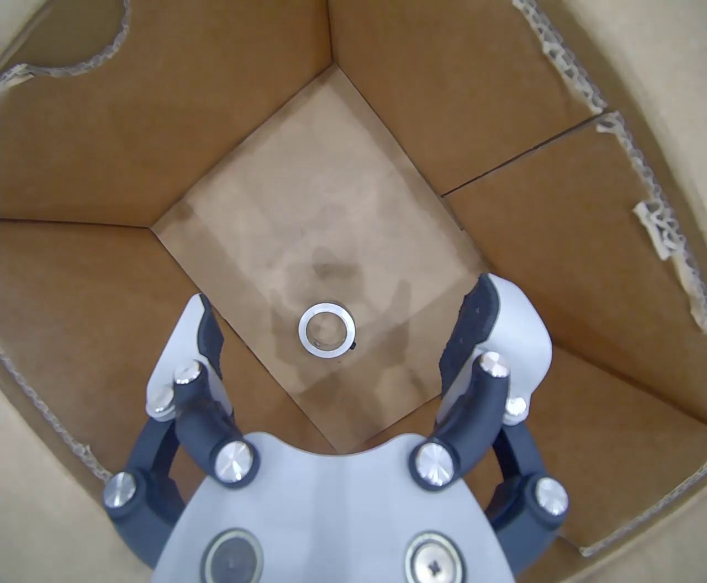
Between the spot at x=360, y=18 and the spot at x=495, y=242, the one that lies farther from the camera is the spot at x=495, y=242.
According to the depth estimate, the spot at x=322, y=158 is 0.22 m from the camera.
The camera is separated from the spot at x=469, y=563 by 0.04 m.
